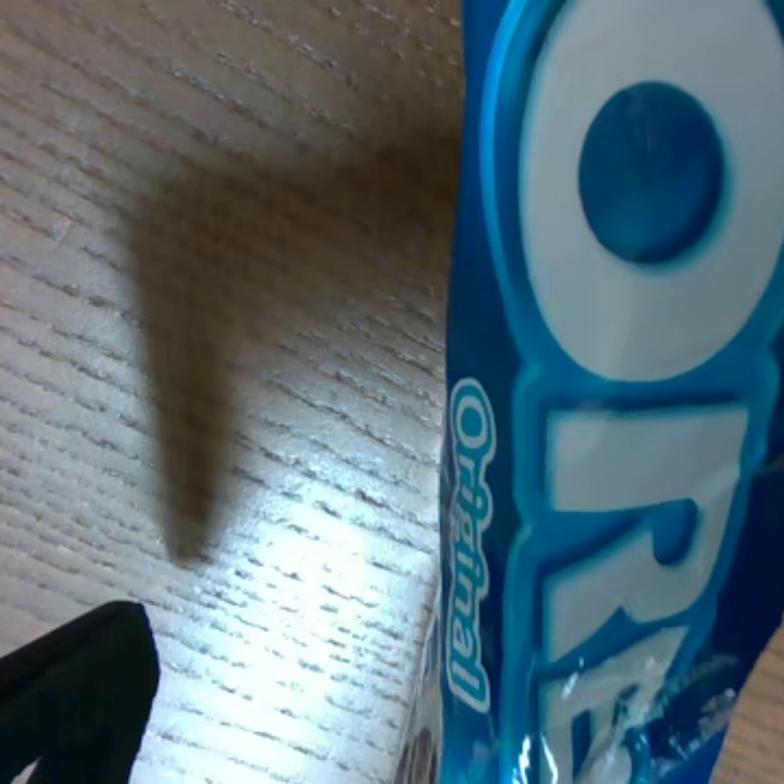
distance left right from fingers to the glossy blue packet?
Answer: 1.7 cm to the right
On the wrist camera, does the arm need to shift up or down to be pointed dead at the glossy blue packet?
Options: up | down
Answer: up
